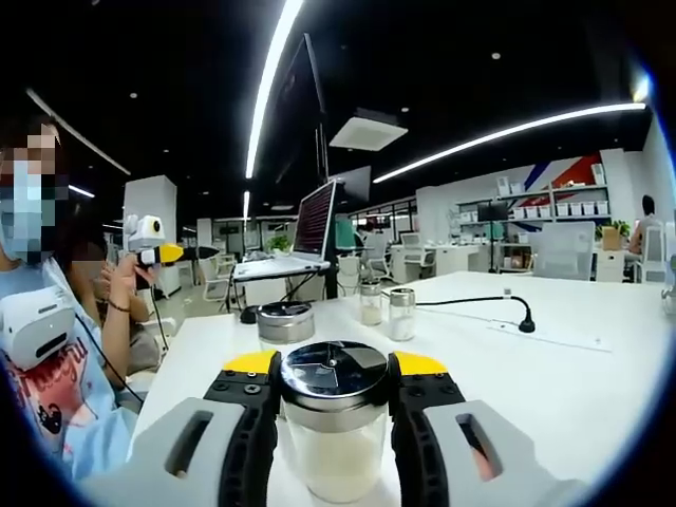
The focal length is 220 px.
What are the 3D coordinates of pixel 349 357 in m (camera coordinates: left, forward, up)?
(-0.006, 0.101, -0.051)

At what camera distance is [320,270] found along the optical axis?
23.63 inches

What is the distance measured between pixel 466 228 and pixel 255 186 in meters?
5.111

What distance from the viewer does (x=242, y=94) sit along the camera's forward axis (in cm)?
193.8

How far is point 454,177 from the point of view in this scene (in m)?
4.656

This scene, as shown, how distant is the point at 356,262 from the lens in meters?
2.299

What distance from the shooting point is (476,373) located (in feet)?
0.722

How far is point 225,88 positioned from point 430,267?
13.325 ft

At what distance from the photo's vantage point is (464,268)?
3082 millimetres

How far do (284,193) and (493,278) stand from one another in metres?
5.105

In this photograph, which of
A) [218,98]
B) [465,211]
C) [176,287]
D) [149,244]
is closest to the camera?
[149,244]

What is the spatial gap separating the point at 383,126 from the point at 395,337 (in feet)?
9.991

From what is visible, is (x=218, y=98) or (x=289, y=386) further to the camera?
(x=218, y=98)

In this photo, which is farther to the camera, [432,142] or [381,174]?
[381,174]

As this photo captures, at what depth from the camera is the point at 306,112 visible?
0.533 metres

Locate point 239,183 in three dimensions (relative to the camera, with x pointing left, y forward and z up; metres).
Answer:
(2.375, 4.913, 1.710)

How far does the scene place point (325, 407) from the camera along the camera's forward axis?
2.83 inches
